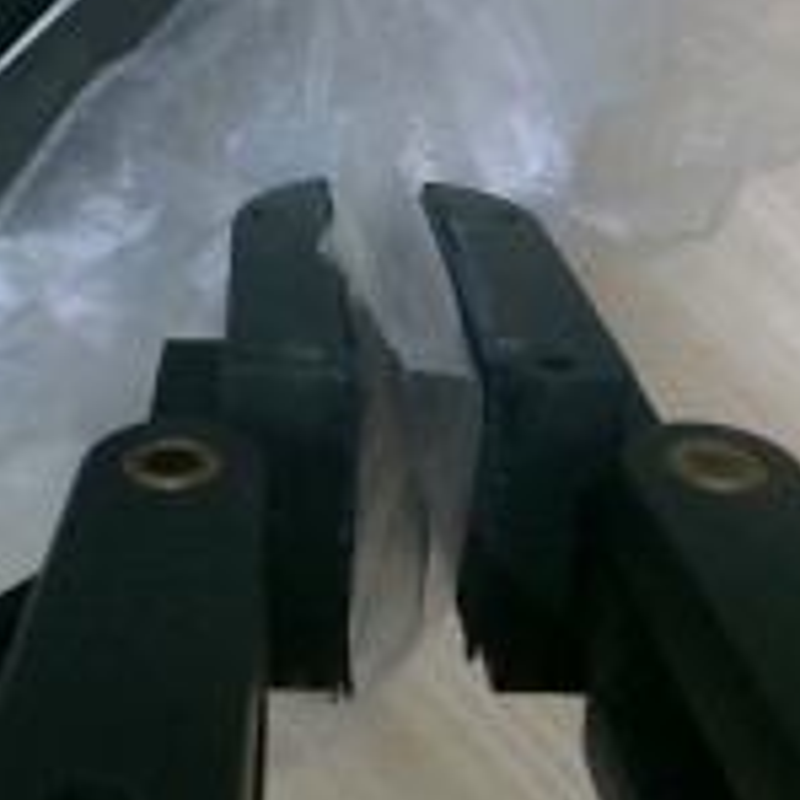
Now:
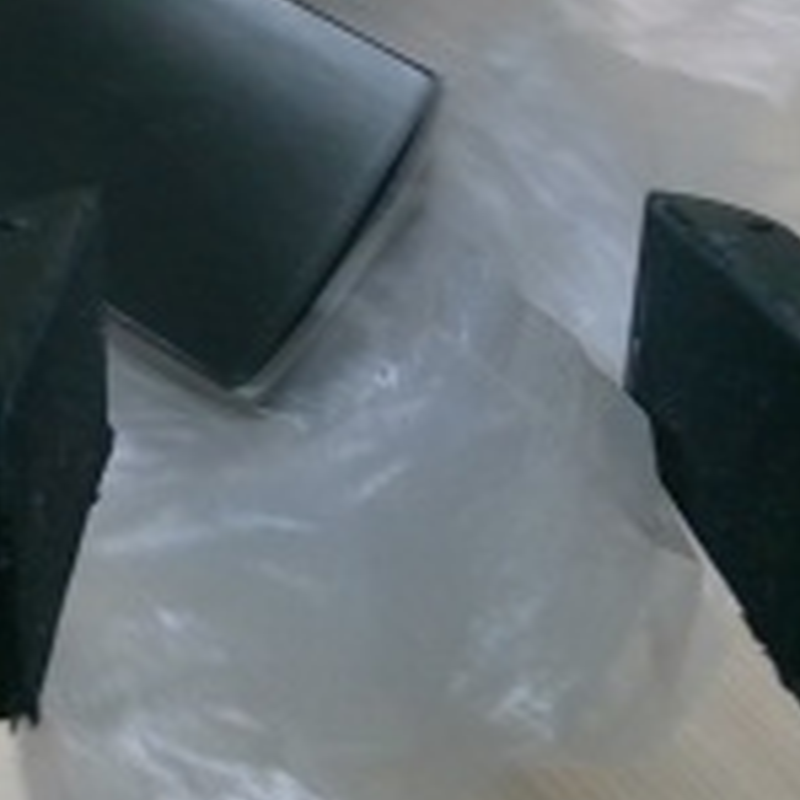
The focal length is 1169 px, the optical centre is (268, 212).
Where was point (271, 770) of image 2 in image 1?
hidden
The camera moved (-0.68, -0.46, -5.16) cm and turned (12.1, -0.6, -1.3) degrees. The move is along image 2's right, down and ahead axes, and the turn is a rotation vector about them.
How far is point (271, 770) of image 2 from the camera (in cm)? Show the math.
Match in image 1: hidden, so can't triangulate
Estimated depth ≈ 17.3 cm
